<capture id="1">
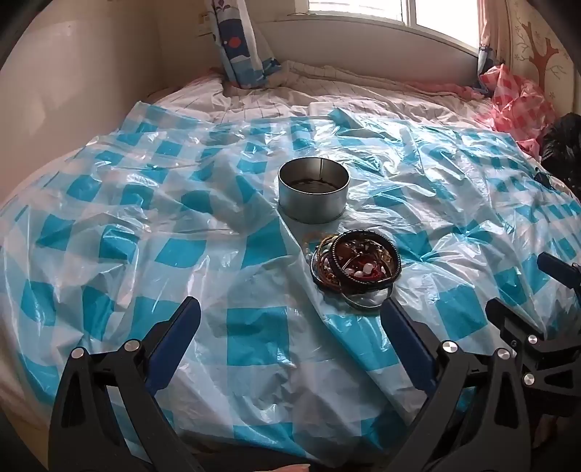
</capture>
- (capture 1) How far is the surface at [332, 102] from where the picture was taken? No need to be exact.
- 644 millimeters
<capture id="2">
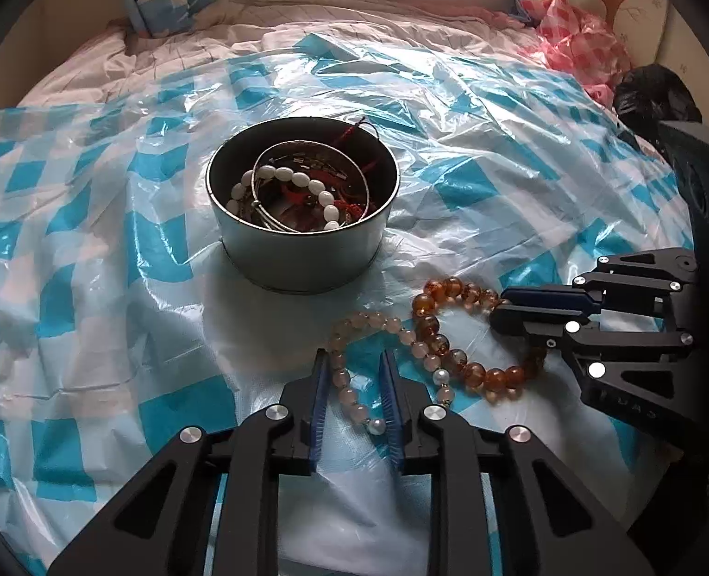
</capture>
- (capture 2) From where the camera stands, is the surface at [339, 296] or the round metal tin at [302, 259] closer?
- The round metal tin at [302, 259]
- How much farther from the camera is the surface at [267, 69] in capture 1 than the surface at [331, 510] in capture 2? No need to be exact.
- 773 millimeters
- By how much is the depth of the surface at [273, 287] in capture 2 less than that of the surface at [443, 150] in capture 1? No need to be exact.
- 259 millimeters
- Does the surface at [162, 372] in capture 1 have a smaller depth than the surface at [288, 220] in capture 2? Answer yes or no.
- Yes
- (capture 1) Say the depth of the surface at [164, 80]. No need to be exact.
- 867 millimeters
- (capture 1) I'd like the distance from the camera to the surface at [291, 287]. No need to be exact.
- 211 millimeters
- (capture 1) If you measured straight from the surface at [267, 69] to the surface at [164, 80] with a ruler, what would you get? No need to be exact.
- 591 millimeters
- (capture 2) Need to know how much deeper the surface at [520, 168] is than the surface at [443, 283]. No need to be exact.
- 53 millimeters
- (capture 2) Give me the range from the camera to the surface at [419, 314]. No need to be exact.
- 139 millimeters
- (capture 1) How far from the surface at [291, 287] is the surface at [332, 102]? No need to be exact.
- 676 millimeters
